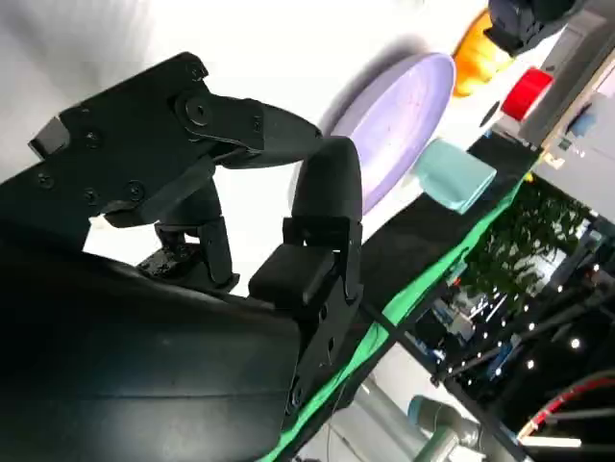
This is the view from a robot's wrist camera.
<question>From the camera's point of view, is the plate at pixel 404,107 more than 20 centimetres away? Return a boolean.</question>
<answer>true</answer>
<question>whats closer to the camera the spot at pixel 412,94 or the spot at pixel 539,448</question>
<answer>the spot at pixel 412,94</answer>
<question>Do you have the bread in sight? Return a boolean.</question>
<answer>false</answer>
